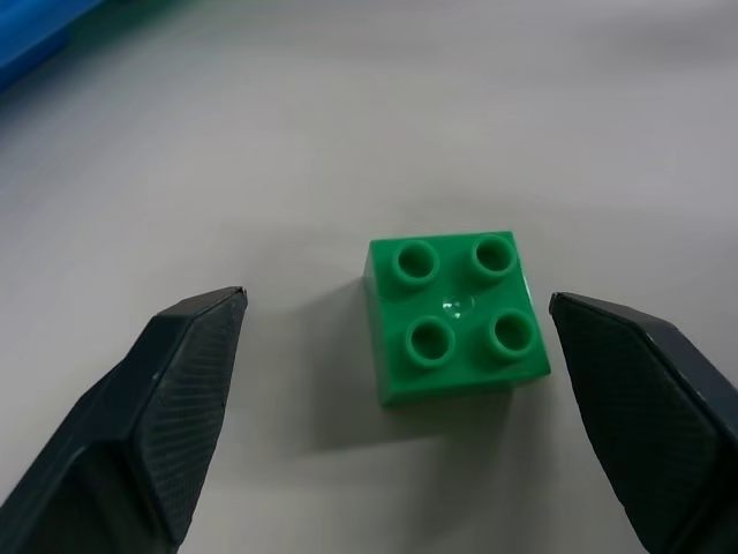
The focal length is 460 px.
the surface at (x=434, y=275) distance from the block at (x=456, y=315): 0.9 cm
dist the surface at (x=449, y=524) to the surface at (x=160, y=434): 6.1 cm
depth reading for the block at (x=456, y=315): 9.2 cm
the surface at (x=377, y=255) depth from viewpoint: 9.4 cm
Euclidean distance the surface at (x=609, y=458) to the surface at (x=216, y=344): 7.0 cm
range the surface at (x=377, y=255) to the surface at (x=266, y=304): 3.2 cm
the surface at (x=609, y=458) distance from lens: 7.6 cm
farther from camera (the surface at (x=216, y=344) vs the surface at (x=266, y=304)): The surface at (x=266, y=304)
